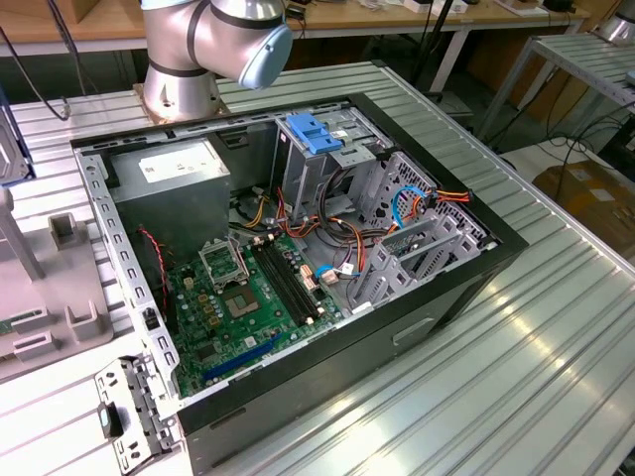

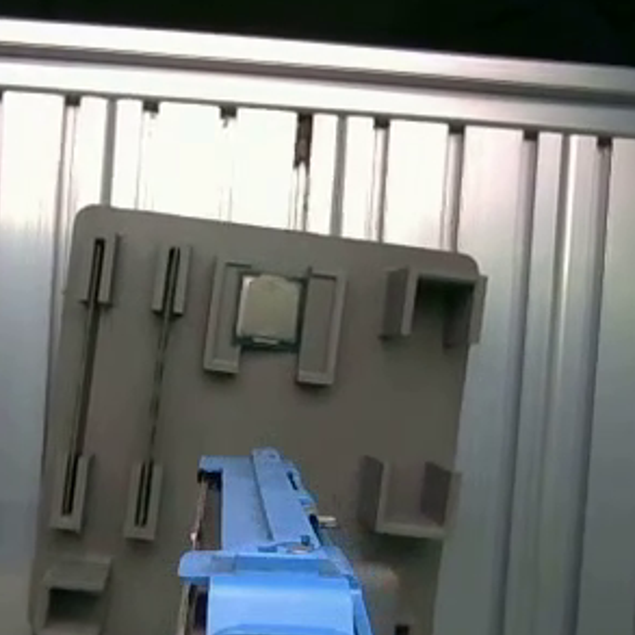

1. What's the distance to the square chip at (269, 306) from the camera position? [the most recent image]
~42.5 cm
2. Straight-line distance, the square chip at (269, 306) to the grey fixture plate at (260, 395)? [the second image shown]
~4.5 cm
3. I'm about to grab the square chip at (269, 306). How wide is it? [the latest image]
~3.0 cm
